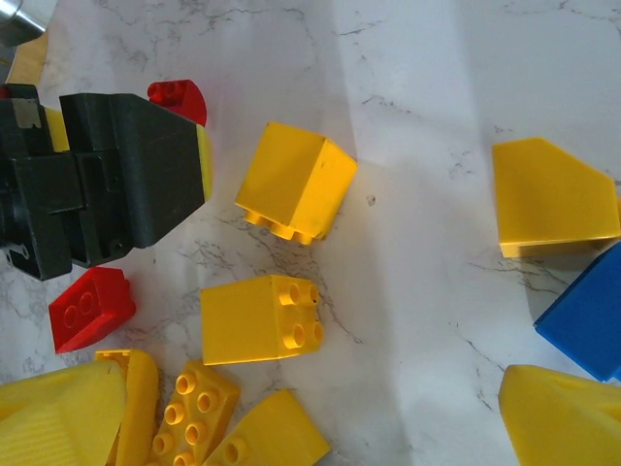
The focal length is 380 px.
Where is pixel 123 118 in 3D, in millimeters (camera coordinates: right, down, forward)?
(-68, -43, 139)

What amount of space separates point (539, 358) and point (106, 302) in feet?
0.682

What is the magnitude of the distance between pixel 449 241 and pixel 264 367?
101mm

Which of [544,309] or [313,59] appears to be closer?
[544,309]

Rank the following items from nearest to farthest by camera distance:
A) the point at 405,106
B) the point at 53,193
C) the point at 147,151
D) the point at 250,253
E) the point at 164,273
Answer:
the point at 53,193 < the point at 147,151 < the point at 405,106 < the point at 250,253 < the point at 164,273

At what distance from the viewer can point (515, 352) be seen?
13.1 cm

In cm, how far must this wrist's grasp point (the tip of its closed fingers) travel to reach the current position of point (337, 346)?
7.2

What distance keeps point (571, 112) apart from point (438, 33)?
2.57 inches

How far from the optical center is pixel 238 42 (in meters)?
0.226

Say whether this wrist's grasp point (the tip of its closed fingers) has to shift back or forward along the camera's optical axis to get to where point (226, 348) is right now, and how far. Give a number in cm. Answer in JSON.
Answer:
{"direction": "forward", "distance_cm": 5.9}

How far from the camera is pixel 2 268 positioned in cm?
31.7

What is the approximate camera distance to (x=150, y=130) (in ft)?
0.482

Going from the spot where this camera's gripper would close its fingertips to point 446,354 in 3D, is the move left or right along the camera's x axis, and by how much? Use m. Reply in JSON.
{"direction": "right", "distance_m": 0.050}

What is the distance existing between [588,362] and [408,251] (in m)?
0.072

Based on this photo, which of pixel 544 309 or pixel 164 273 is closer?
pixel 544 309

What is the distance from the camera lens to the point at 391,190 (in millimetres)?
164

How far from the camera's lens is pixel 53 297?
0.898ft

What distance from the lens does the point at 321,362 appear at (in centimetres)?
16.5

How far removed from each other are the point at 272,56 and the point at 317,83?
0.125 feet

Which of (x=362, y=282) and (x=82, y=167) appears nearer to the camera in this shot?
(x=82, y=167)

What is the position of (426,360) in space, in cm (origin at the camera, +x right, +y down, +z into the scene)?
(4.4, 4.7, 14.5)

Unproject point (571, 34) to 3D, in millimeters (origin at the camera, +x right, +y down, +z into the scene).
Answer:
(96, -74, 140)

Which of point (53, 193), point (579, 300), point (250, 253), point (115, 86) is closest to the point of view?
point (579, 300)

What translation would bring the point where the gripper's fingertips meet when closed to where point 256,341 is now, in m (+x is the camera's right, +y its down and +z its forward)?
(-0.021, 0.004, 0.053)

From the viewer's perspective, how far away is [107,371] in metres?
0.087

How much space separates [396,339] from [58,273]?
127 millimetres

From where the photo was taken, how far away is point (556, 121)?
0.450 feet
